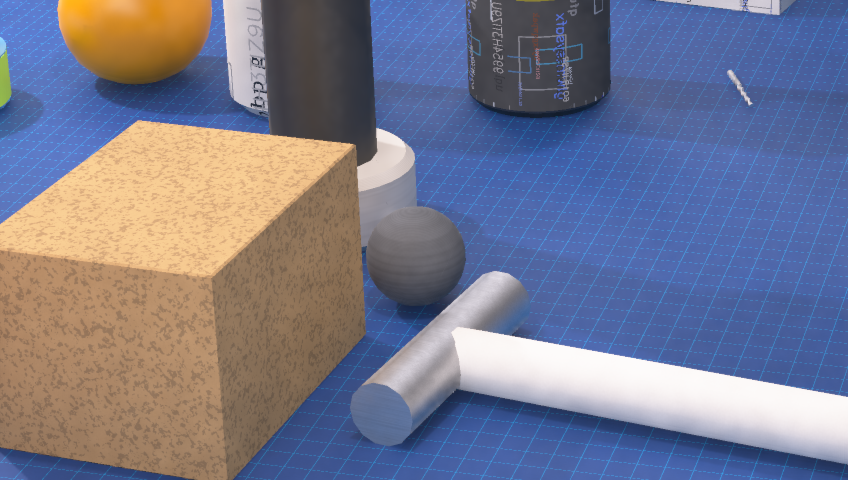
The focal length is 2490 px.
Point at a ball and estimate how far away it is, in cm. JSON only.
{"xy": [415, 256], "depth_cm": 104.6}
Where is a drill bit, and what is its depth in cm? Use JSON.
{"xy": [739, 87], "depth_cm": 129.5}
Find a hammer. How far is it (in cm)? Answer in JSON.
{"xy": [583, 383], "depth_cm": 95.9}
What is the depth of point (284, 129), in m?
1.12
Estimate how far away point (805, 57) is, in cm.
133.9
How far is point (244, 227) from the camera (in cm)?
93.8
